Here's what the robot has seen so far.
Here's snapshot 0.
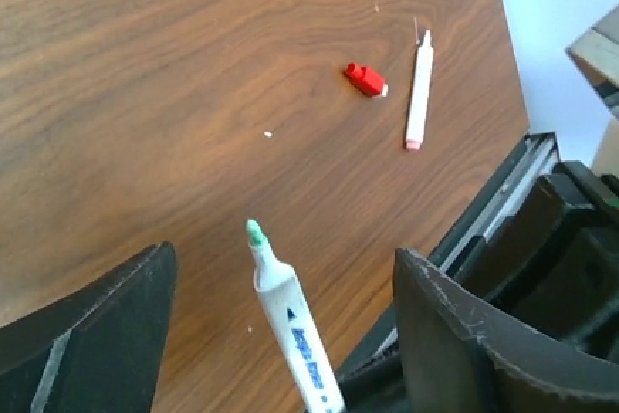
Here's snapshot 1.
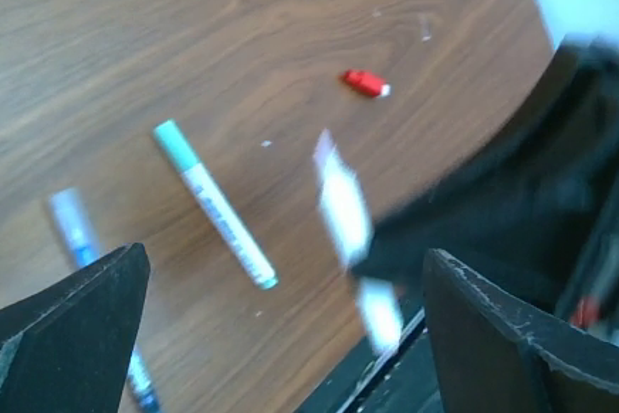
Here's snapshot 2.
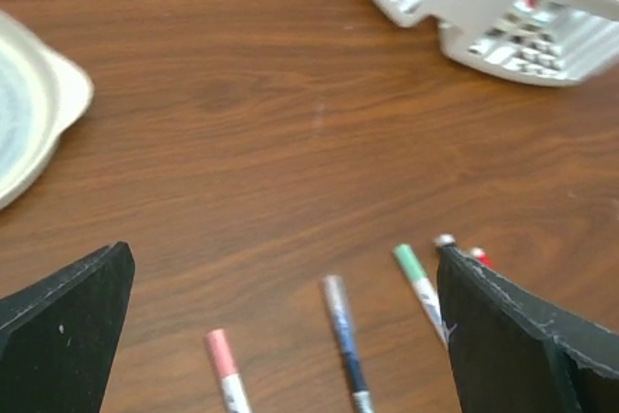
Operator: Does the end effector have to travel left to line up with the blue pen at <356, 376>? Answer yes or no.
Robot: No
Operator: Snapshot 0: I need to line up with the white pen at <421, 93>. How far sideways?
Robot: Right: 10.0 cm
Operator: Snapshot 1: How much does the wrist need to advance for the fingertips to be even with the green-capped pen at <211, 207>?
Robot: 12.5 cm
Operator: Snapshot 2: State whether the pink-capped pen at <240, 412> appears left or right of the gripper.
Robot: Left
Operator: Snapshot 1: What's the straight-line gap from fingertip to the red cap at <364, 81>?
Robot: 29.4 cm
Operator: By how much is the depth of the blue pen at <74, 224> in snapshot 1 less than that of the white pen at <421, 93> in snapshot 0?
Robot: 17.7 cm
